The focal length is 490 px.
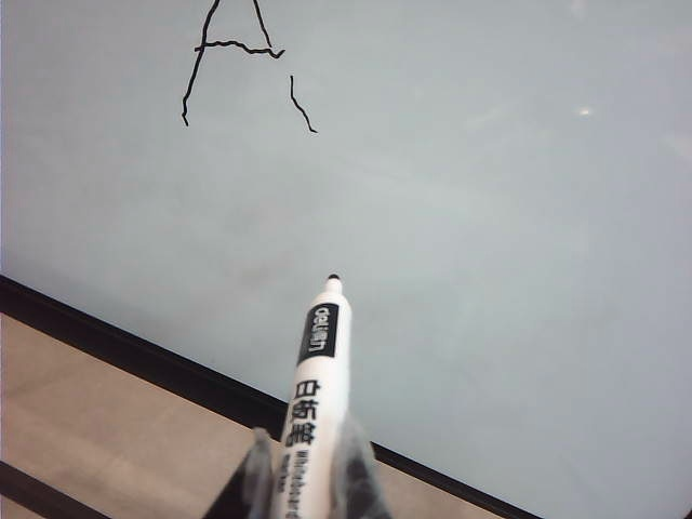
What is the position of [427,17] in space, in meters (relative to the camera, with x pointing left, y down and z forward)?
(-0.041, -0.129, 0.266)

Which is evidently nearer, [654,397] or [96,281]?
[654,397]

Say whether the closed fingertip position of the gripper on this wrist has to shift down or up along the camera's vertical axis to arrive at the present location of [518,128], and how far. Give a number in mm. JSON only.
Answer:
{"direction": "up", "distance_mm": 108}

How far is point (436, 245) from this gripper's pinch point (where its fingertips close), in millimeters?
231

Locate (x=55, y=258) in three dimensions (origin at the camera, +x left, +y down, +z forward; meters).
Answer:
(0.270, 0.001, 0.451)

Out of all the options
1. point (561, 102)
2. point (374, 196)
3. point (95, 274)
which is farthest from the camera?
point (95, 274)

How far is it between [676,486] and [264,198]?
34.0 cm

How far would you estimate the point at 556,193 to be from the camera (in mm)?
276

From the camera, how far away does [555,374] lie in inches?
12.68

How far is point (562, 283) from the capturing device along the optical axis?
0.970 ft

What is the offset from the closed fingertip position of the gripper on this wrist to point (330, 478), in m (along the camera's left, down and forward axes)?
(-0.005, 0.003, -0.005)

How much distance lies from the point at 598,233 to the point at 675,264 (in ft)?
0.141

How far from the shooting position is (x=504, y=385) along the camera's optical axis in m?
0.338

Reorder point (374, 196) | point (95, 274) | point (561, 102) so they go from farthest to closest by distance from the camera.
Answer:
point (95, 274), point (374, 196), point (561, 102)

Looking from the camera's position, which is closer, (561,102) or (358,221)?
(561,102)

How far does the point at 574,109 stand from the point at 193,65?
0.235 meters

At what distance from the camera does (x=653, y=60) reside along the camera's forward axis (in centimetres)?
23.7

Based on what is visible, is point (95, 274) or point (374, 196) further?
point (95, 274)

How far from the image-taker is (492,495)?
1.246 feet

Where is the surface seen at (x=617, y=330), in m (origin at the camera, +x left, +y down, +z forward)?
(-0.159, 0.043, 0.296)

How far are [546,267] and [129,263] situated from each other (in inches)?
13.02

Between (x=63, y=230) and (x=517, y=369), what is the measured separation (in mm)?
390

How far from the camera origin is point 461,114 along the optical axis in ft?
0.912

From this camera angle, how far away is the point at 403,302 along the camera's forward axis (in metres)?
0.338

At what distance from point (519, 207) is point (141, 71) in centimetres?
26.7

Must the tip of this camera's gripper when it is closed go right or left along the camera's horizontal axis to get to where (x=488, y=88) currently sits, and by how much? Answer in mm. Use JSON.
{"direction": "right", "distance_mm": 83}

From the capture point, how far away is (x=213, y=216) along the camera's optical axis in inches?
14.50
